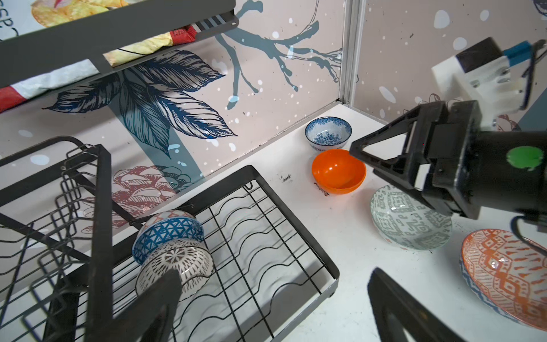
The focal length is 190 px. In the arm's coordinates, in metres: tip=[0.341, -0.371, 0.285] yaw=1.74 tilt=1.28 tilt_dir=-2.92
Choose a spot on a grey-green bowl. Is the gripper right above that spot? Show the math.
Grey-green bowl: pixel (411, 216)
Where the gripper would land: below the picture
Error right in the picture ≈ 0.229 m
Error up in the picture ≈ 0.169 m
Picture right, in the arm's axes = (cos(yaw), sin(yaw)) = (cos(1.74), sin(1.74)) = (-0.168, 0.986)
Picture up, in the arm's axes = (-sin(yaw), cos(yaw)) = (-0.986, -0.168)
Move = error right × picture right + error up × picture up = 0.229 × (-0.168, 0.986) + 0.169 × (-0.986, -0.168) = (-0.205, 0.197) m
Target = tip + move = (0.341, -0.371) + (-0.205, 0.197) = (0.136, -0.174) m
Distance to move = √((-0.205)² + 0.197²) = 0.284 m
Lined up (within 0.02 m)? 0.284 ≥ 0.02, so no
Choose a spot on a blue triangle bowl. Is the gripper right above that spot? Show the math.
Blue triangle bowl: pixel (169, 234)
Where the gripper would land: below the picture
Error right in the picture ≈ -0.206 m
Error up in the picture ≈ 0.129 m
Picture right, in the arm's axes = (cos(yaw), sin(yaw)) = (cos(1.74), sin(1.74)) = (-0.168, 0.986)
Picture up, in the arm's axes = (-sin(yaw), cos(yaw)) = (-0.986, -0.168)
Move = error right × picture right + error up × picture up = -0.206 × (-0.168, 0.986) + 0.129 × (-0.986, -0.168) = (-0.093, -0.225) m
Target = tip + move = (0.341, -0.371) + (-0.093, -0.225) = (0.248, -0.596) m
Distance to move = √((-0.093)² + (-0.225)²) = 0.243 m
Lined up (within 0.02 m)? 0.243 ≥ 0.02, so no
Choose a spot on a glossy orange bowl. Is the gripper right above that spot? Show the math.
Glossy orange bowl: pixel (339, 171)
Where the gripper would land: below the picture
Error right in the picture ≈ 0.121 m
Error up in the picture ≈ 0.282 m
Picture right, in the arm's axes = (cos(yaw), sin(yaw)) = (cos(1.74), sin(1.74)) = (-0.168, 0.986)
Picture up, in the arm's axes = (-sin(yaw), cos(yaw)) = (-0.986, -0.168)
Move = error right × picture right + error up × picture up = 0.121 × (-0.168, 0.986) + 0.282 × (-0.986, -0.168) = (-0.298, 0.072) m
Target = tip + move = (0.341, -0.371) + (-0.298, 0.072) = (0.043, -0.299) m
Distance to move = √((-0.298)² + 0.072²) = 0.307 m
Lined up (within 0.02 m)? 0.307 ≥ 0.02, so no
